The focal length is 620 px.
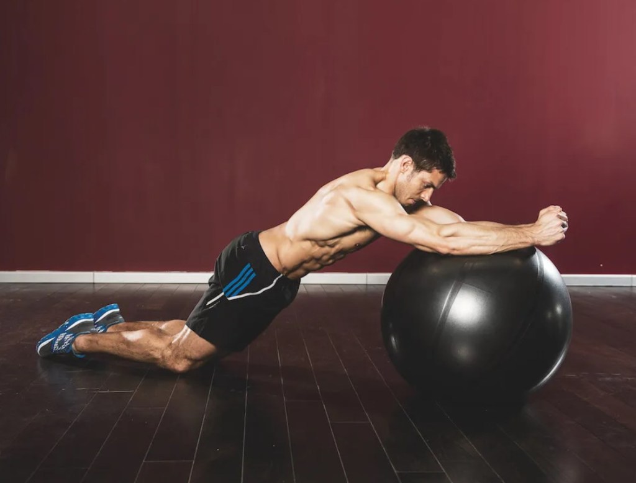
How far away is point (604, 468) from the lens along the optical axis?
1.92m

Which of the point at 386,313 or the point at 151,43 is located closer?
the point at 386,313

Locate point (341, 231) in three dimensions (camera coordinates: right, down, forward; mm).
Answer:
(96, -40, 2578)

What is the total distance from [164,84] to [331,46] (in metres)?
1.48

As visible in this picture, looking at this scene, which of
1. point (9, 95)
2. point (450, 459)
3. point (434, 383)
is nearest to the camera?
point (450, 459)

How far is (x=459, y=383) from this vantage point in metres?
2.23

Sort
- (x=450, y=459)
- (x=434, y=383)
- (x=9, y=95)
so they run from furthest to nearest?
(x=9, y=95)
(x=434, y=383)
(x=450, y=459)

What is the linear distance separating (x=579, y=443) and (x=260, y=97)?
4076mm

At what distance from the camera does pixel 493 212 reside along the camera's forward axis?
18.6ft

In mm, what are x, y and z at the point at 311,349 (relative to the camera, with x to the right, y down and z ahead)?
(-35, 575, 3320)

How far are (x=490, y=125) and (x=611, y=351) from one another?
2804 mm

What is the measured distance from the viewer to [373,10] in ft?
17.9

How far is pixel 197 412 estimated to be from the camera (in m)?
2.34

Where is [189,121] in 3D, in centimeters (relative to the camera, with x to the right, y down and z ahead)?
(-111, -104, 540)

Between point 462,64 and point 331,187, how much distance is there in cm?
346

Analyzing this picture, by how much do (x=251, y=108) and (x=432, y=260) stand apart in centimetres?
350

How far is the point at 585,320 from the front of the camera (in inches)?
165

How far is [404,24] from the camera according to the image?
5488 millimetres

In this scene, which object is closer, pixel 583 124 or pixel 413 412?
pixel 413 412

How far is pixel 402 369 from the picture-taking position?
241 centimetres

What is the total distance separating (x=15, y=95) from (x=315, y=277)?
298 centimetres

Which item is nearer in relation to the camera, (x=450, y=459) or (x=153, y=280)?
(x=450, y=459)

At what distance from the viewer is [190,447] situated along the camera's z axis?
2.01 metres
